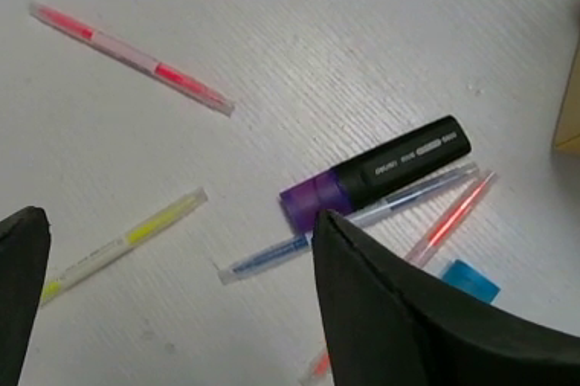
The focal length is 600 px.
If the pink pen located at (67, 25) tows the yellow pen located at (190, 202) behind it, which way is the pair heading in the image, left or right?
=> left
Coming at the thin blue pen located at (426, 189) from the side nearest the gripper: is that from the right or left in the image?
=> left
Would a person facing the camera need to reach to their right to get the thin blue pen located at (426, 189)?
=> no
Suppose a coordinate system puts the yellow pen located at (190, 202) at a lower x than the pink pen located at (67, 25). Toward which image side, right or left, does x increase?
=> left
